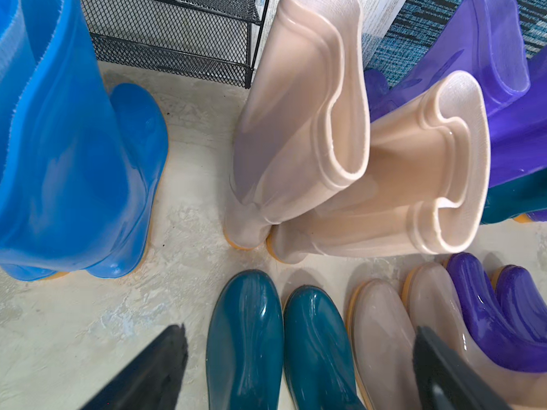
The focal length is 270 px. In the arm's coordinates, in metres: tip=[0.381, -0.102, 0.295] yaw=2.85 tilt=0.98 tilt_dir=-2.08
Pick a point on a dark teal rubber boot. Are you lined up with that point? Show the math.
Dark teal rubber boot: at (245, 329)
Where the gripper would land, going straight down: (237, 339)
Offset right in the image: about 0.007 m
Offset up in the image: about 0.009 m
Image right, in the arm's axes = (cos(yaw), sin(yaw)) = (cos(2.85), sin(2.85)) = (-0.958, 0.287)
Image up, in the arm's axes = (-sin(yaw), cos(yaw)) = (-0.287, -0.958)
Move = offset right * image right + offset up * image up = 0.007 * (-0.958, 0.287) + 0.009 * (-0.287, -0.958) = (-0.009, -0.007) m
Target = tip + move = (0.381, -0.102) + (-0.009, -0.007) = (0.372, -0.109) m
Length of the move = sqrt((-0.009)^2 + (-0.007)^2) = 0.011 m
Lined up (within 0.02 m)? 0.011 < 0.02, so yes
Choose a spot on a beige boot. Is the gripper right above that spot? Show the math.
Beige boot: at (302, 129)
Where the gripper would land, going straight down: (237, 339)
Offset right in the image: about 0.011 m
Offset up in the image: about 0.113 m
Image right, in the arm's axes = (cos(yaw), sin(yaw)) = (cos(2.85), sin(2.85)) = (-0.958, 0.287)
Image up, in the arm's axes = (-sin(yaw), cos(yaw)) = (-0.287, -0.958)
Move = offset right * image right + offset up * image up = 0.011 * (-0.958, 0.287) + 0.113 * (-0.287, -0.958) = (-0.043, -0.105) m
Target = tip + move = (0.381, -0.102) + (-0.043, -0.105) = (0.338, -0.207) m
Length of the move = sqrt((-0.043)^2 + (-0.105)^2) = 0.113 m
Lined up (within 0.02 m)? 0.113 >= 0.02, so no
